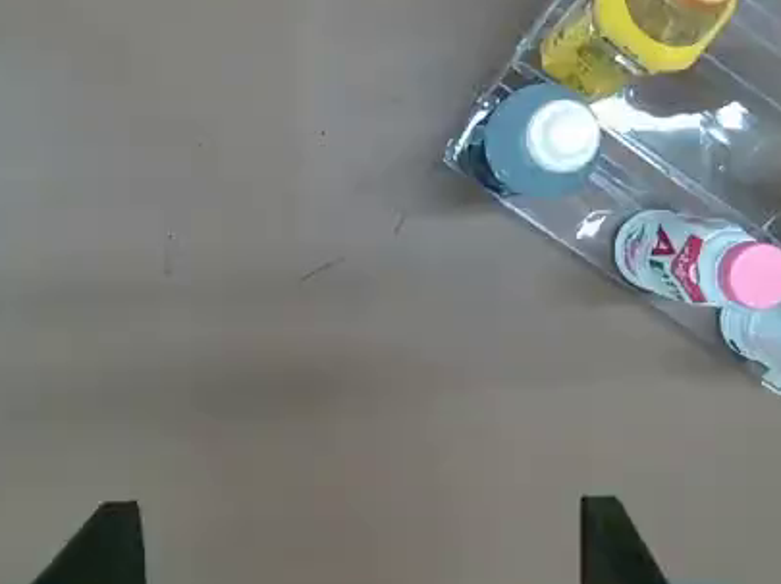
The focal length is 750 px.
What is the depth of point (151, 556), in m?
0.648
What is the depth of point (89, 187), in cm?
62.2
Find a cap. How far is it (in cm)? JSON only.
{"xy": [756, 268], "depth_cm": 43.5}
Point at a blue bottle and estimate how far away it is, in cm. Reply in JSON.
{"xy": [537, 143], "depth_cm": 40.6}
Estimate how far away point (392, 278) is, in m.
0.633
